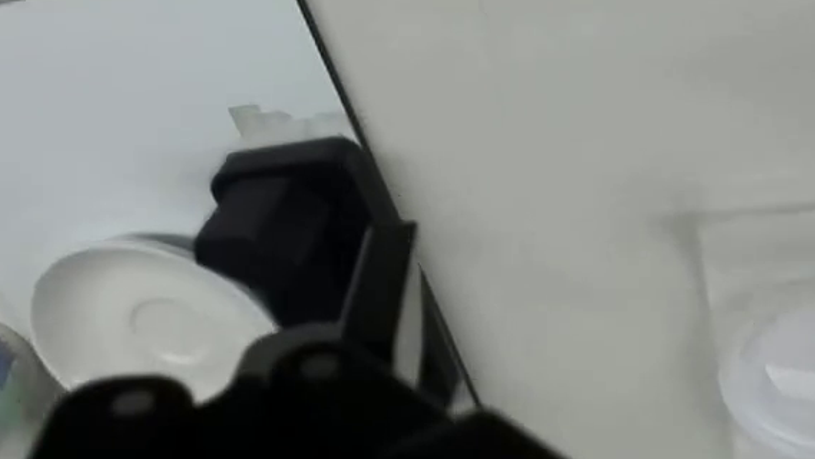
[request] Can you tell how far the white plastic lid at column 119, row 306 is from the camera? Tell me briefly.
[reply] The depth is 18.1 inches.
